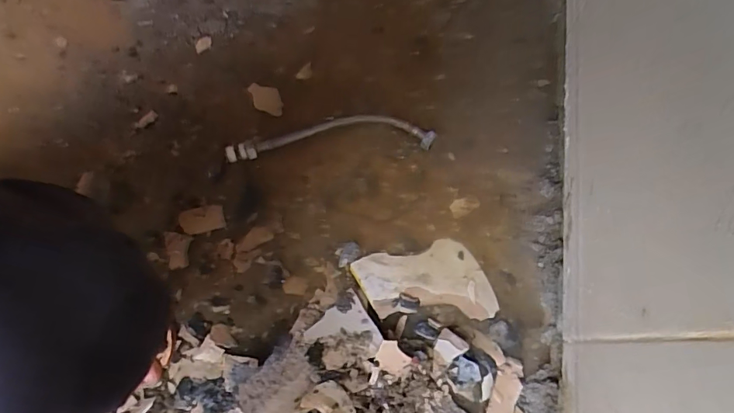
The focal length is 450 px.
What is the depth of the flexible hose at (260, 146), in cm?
52.8
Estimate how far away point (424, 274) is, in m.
0.479
